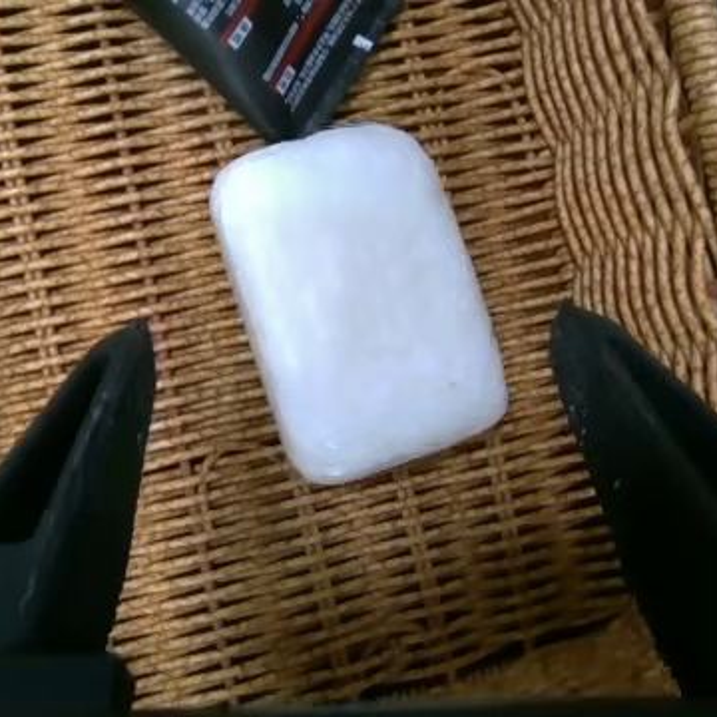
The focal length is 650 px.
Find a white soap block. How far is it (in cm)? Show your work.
Position in the image: (345, 255)
Endpoints: (308, 138), (411, 458)
Span in pixels = sqrt((411 - 308)^2 + (458 - 138)^2) = 336 px
Real span: about 8.3 cm
Distance from the camera = focal length * real span / span in pixels = 650 * 8.3 / 336 = 16.1 cm
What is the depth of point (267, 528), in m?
0.179
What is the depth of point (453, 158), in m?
0.190
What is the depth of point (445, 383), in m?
0.159
